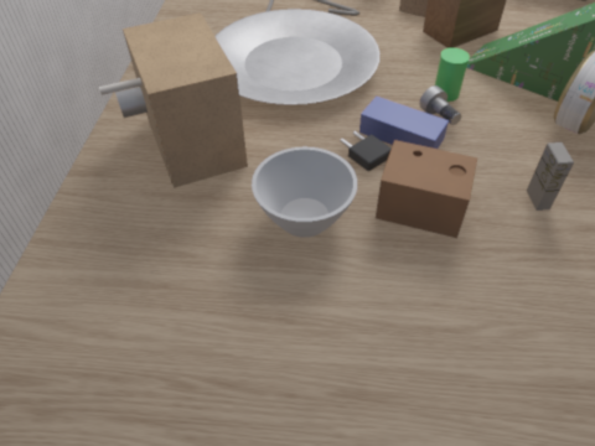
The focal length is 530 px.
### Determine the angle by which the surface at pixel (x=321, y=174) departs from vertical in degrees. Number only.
25

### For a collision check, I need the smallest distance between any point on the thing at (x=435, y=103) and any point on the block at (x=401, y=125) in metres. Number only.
0.014

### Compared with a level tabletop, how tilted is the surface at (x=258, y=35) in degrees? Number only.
19

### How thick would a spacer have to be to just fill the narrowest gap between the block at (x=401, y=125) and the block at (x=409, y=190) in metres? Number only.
0.042

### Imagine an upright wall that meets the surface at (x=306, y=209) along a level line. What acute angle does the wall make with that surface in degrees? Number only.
90

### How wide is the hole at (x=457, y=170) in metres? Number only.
0.016

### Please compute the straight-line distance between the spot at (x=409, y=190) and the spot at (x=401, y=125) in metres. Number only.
0.118

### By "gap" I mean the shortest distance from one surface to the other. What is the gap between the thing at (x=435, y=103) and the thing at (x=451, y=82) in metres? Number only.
0.009

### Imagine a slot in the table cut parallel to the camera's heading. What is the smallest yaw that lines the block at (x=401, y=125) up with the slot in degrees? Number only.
57

